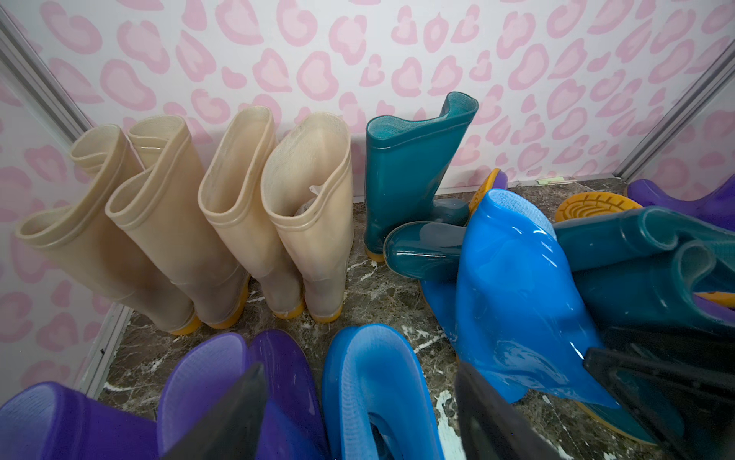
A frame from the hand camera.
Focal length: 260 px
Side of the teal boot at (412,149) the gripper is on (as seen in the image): left
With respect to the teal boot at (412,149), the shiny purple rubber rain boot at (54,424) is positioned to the left in the frame.
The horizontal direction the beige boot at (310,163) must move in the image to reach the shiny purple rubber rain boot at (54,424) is left.
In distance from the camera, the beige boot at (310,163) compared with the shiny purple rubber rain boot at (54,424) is farther.
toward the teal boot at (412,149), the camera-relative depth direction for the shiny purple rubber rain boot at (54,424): farther
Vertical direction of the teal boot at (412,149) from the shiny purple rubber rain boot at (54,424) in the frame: up
